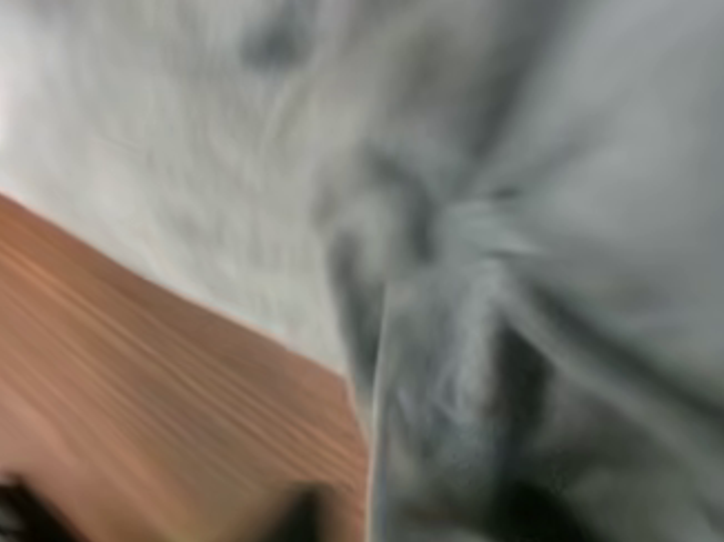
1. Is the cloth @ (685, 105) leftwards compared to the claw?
No
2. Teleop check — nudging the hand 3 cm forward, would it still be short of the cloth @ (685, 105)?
No
